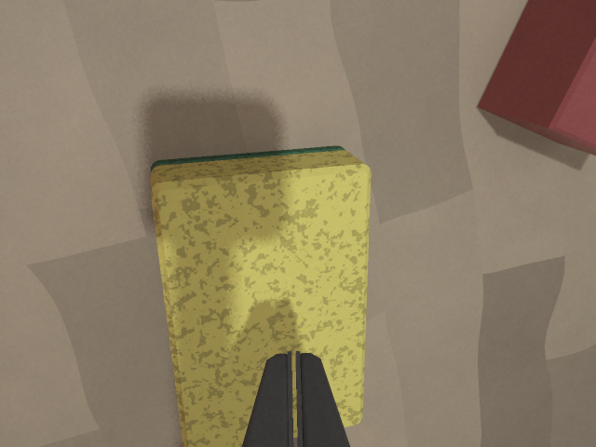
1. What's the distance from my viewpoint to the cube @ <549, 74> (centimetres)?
~17.5 centimetres.
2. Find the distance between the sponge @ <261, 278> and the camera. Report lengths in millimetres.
~179 millimetres.
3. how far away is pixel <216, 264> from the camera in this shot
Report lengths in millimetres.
~173 millimetres.
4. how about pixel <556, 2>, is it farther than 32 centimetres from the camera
No.
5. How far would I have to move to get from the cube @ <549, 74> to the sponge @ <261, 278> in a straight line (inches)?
~4.6 inches.
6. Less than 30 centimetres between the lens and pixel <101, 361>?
Yes.
